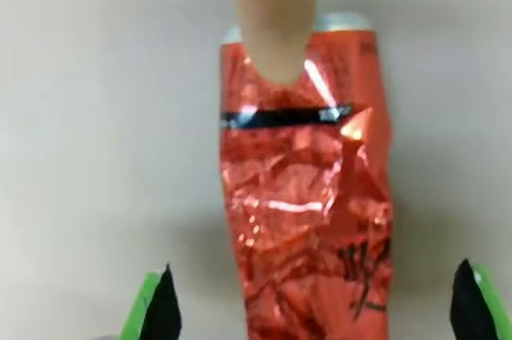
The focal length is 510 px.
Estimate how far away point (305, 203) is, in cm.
15.3
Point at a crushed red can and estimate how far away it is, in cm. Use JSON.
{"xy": [309, 205], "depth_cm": 15.3}
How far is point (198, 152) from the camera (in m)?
0.199
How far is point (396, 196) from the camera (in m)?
0.191
